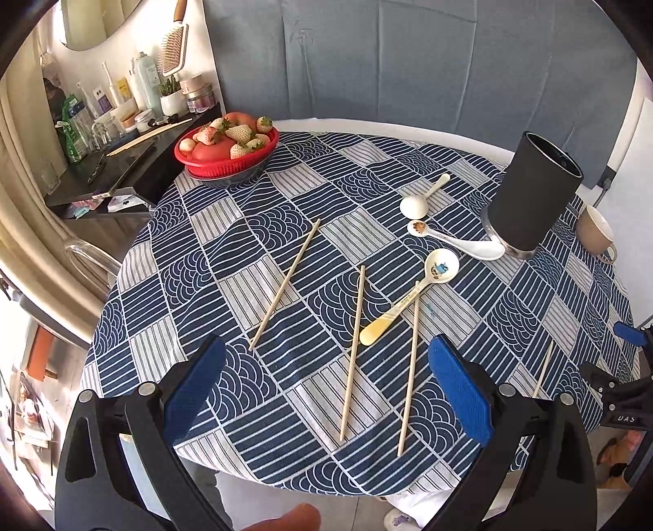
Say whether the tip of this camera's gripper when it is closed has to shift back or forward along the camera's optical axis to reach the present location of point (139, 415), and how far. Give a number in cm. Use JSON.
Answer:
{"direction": "back", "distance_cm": 8.0}

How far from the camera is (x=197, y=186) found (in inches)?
15.57

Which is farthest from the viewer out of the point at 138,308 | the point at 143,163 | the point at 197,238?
the point at 143,163

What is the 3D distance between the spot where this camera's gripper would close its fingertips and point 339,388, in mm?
120

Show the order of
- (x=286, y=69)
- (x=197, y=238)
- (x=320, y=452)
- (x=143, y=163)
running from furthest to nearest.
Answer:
(x=286, y=69), (x=143, y=163), (x=197, y=238), (x=320, y=452)

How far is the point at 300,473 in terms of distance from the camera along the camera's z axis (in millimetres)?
168

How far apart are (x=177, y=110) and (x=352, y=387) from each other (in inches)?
26.92

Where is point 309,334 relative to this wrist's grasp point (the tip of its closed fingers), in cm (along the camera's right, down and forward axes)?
(-1.6, 3.6, 11.9)

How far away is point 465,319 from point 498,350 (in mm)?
58

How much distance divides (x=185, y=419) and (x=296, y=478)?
173 mm

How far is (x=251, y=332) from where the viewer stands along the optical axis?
25.0 centimetres

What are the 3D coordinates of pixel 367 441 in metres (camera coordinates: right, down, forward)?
(0.038, 0.160, 0.185)

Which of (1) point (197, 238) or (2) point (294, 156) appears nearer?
(1) point (197, 238)

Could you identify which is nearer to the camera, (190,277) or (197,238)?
(190,277)

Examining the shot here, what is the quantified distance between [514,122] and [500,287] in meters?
0.47

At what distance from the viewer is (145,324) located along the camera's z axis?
25.1cm

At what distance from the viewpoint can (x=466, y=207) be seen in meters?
0.36

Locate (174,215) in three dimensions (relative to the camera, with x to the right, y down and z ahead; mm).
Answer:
(-253, -84, 362)

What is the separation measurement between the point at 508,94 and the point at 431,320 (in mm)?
561

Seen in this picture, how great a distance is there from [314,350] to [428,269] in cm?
16.3

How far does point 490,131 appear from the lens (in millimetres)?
460

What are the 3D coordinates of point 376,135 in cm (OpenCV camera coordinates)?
(12.1, -30.8, 53.0)

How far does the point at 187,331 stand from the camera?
9.72 inches

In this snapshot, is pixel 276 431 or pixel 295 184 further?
pixel 295 184

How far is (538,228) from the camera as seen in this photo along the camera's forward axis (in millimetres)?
256

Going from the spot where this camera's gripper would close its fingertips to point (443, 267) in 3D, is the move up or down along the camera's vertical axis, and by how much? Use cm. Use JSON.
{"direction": "up", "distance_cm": 3.2}

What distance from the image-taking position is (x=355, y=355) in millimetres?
233
